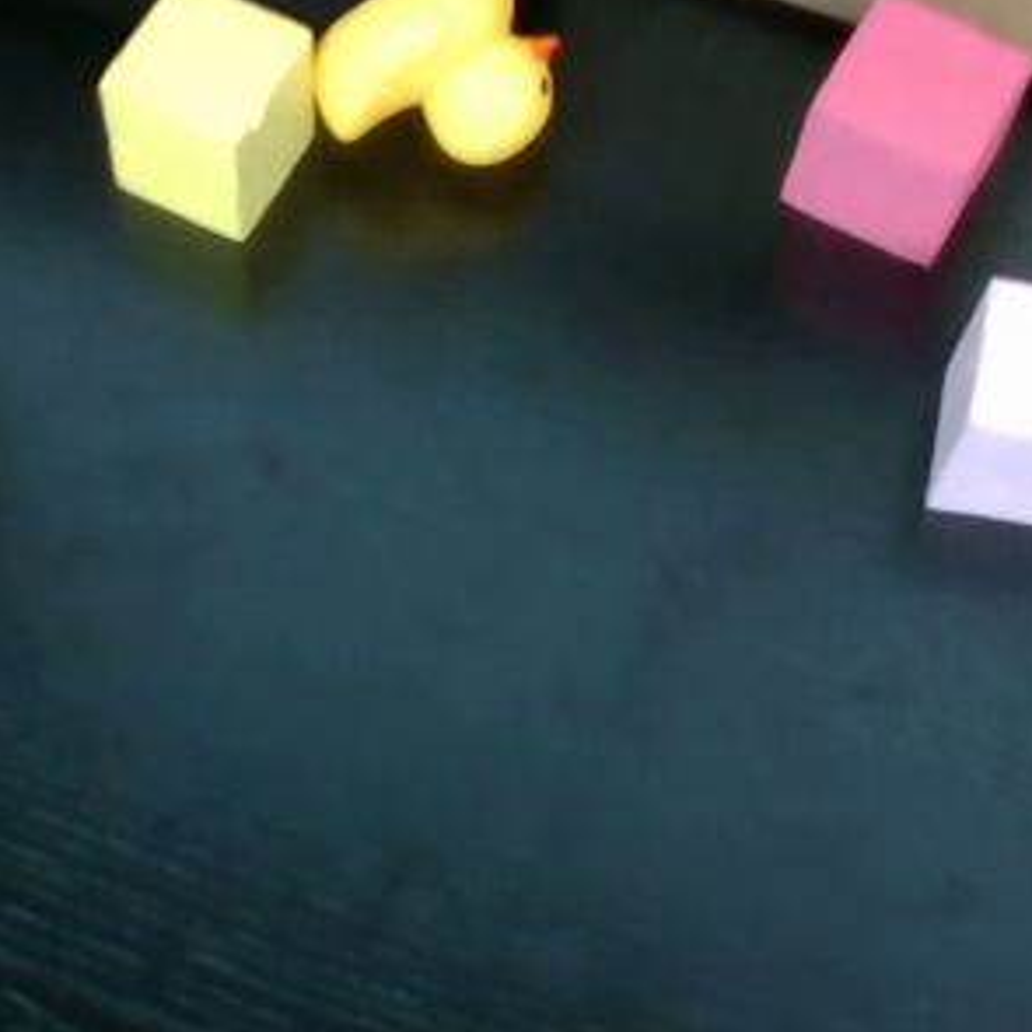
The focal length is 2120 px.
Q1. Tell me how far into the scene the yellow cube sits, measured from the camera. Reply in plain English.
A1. 486 mm or so.

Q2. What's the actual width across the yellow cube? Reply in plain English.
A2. About 51 mm, judging by the image.

